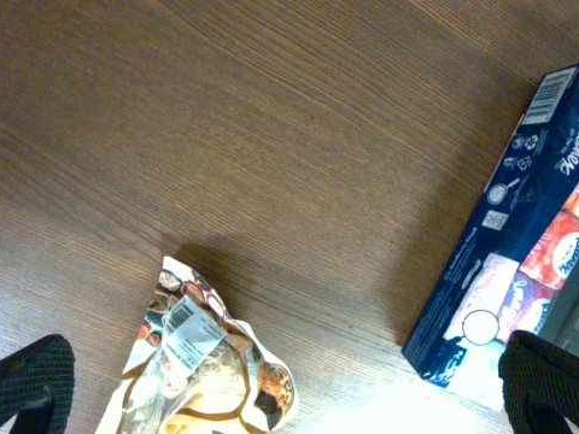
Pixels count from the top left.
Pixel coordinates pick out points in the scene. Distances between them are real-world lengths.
<question>Please compute the straight-line distance between the spot at (541,406) and the spot at (151,299).</question>
<answer>28.5 cm</answer>
<question>the depth at the spot at (541,406)?</question>
<answer>7.7 cm</answer>
<question>How far is the spot at (16,56) away from the spot at (568,86)?</question>
<answer>40.2 cm</answer>
<question>Can you tell how far the spot at (338,230) is from the camera?</question>
<answer>32.2 cm</answer>
